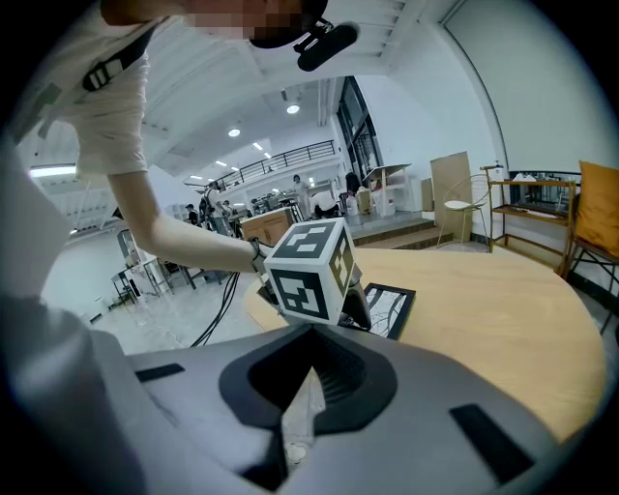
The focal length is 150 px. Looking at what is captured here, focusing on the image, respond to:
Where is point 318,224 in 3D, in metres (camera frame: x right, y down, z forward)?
(0.007, -0.027, 0.148)

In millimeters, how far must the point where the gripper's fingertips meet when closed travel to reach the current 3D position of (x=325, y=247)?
60

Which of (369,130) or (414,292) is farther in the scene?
(369,130)

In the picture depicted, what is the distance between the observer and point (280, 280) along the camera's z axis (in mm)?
131

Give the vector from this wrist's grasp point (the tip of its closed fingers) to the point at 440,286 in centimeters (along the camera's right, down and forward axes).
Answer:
(31.2, 3.2, 17.0)

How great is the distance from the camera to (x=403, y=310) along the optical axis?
0.254m

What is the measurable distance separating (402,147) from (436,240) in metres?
1.763

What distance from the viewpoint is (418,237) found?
4.948ft

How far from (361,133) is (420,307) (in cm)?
535.3

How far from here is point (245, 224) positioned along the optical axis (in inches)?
69.01

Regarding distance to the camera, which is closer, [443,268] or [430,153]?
[443,268]

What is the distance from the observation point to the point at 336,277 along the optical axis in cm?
12.1

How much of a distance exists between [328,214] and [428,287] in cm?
344.7

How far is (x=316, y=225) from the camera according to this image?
14.7 cm

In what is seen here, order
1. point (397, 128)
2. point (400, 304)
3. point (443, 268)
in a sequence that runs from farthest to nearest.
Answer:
point (397, 128), point (443, 268), point (400, 304)

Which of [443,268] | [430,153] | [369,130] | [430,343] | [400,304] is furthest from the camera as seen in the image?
[369,130]

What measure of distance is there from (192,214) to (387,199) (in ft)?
15.836

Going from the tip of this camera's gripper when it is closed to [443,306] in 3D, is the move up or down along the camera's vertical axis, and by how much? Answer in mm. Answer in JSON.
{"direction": "down", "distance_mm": 59}

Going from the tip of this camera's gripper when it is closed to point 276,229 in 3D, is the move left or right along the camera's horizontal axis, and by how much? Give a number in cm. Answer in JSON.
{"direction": "left", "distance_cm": 42.6}

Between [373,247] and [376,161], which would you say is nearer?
[373,247]

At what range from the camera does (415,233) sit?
65.04 inches

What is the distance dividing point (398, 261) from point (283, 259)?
1.500 ft

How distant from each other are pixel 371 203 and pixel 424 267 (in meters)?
2.888

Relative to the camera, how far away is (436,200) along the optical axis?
1603 millimetres

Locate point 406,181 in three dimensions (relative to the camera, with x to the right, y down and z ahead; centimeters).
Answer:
(145.4, -106.6, 189.3)

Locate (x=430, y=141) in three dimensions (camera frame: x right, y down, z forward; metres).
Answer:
(1.582, -1.452, 1.349)

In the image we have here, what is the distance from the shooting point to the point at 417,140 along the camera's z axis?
1579 millimetres
